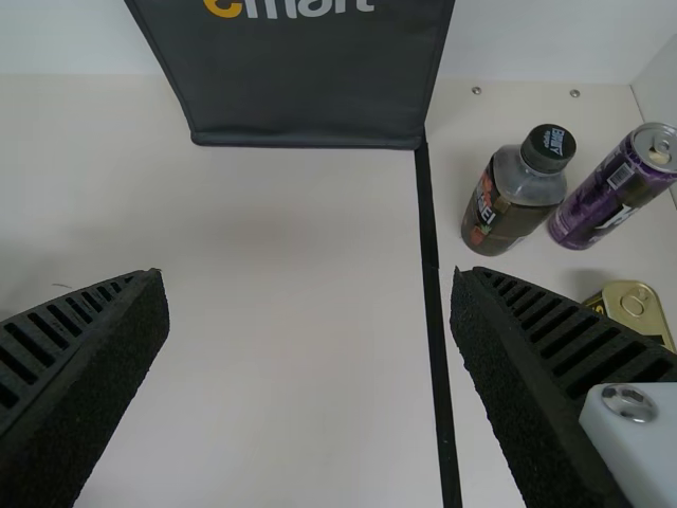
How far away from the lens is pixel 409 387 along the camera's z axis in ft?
1.375

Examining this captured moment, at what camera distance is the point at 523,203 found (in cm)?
37.5

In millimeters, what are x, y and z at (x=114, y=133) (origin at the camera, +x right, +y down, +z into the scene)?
(-300, -160, 551)

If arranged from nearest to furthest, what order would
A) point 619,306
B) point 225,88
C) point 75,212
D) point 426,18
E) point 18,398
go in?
point 18,398 → point 426,18 → point 619,306 → point 225,88 → point 75,212

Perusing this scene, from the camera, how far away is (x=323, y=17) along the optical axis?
384 mm

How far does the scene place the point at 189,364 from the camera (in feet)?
1.396

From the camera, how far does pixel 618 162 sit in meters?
0.377

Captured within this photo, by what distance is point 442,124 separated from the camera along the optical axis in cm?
56.6

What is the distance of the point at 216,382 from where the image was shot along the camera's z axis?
41.8 centimetres

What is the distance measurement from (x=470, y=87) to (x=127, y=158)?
1.582ft

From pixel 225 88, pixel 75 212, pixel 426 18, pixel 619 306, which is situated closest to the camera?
pixel 426 18

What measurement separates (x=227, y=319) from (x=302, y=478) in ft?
0.573

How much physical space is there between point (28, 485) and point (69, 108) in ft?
2.122

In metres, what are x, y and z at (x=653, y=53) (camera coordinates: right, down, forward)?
(0.428, -0.273, 0.561)

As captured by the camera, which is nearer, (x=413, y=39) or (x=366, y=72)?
(x=413, y=39)

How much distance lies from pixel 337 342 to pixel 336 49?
11.80 inches

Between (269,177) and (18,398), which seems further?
(269,177)

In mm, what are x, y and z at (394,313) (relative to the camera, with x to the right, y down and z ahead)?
(59, 65, 451)

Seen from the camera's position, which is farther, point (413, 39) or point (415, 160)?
point (415, 160)

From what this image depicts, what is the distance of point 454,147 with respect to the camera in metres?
0.550

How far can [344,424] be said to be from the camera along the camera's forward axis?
0.403m

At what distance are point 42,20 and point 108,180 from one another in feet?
0.723

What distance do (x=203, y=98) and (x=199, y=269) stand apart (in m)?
0.198
